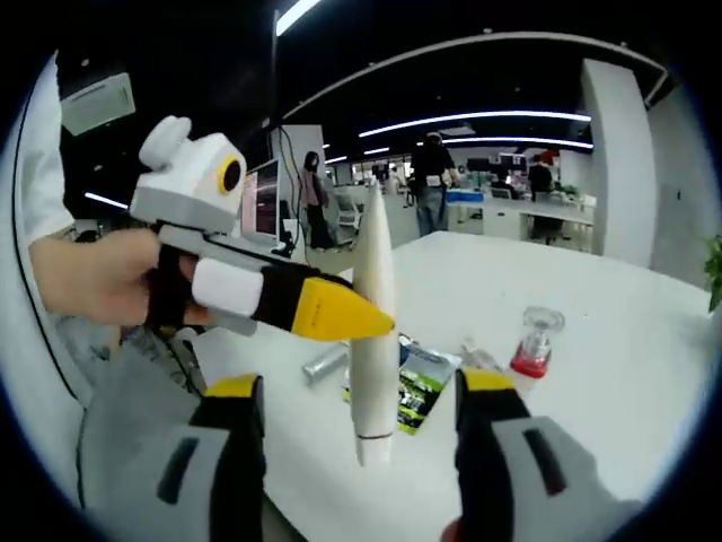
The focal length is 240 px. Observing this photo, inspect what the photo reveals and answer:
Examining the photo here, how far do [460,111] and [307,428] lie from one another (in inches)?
202.10

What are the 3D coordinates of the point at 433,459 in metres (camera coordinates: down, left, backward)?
(0.207, -0.082, -0.188)

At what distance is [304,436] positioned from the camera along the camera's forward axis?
235mm

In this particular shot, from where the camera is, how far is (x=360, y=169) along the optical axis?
500.0 centimetres

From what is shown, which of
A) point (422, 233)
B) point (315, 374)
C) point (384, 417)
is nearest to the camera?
point (384, 417)

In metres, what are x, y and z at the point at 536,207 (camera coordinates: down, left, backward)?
(-0.712, -2.021, -2.068)

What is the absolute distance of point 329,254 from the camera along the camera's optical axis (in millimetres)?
3476

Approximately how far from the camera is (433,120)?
407.6cm

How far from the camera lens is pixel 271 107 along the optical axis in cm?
38.0

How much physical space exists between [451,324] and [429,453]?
272 millimetres

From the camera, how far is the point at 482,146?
447.8 cm

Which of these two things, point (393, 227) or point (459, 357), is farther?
point (393, 227)

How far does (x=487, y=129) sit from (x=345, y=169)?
357.5cm

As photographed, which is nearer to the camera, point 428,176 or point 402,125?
point 428,176

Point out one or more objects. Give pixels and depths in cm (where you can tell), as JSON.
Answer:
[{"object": "silver tube", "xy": [324, 363], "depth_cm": 33.5}, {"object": "clear cap", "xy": [534, 342]}]

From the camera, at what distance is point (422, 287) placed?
0.601 metres

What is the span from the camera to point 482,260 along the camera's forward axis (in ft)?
2.400

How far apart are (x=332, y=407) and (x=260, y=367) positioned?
0.526 feet
